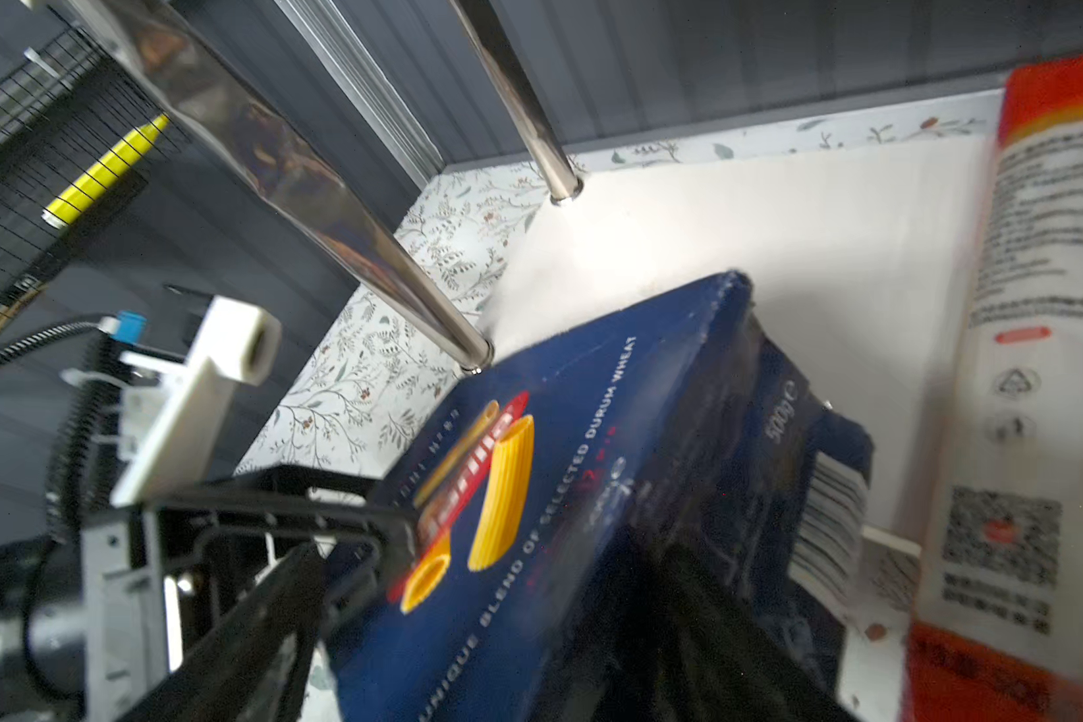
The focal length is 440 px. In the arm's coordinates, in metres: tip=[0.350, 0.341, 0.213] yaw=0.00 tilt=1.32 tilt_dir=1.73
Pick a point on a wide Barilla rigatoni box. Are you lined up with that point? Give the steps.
Wide Barilla rigatoni box: pixel (648, 435)
Going straight down, the gripper lands at: (506, 584)
Offset right in the picture ≈ 0.040 m
Offset up in the picture ≈ 0.020 m
Picture right, in the arm's axes = (cos(yaw), sin(yaw)) = (cos(0.00), sin(0.00)) = (1.000, 0.000)
Picture up, in the arm's axes = (-sin(yaw), cos(yaw)) = (0.000, 1.000)
Move = offset right * picture right + offset up * picture up = 0.040 * (1.000, 0.000) + 0.020 * (0.000, 1.000) = (0.040, 0.020) m
Target = tip + move = (0.350, 0.341) + (0.040, 0.020) = (0.390, 0.361) m
Distance to move = sqrt(0.040^2 + 0.020^2) = 0.045 m
Lined up (within 0.02 m)? 0.045 >= 0.02, so no
